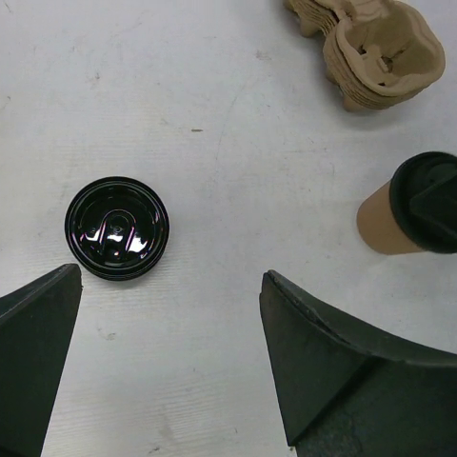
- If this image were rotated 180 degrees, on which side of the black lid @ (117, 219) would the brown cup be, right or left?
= left
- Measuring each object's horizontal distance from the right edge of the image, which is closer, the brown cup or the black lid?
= the brown cup
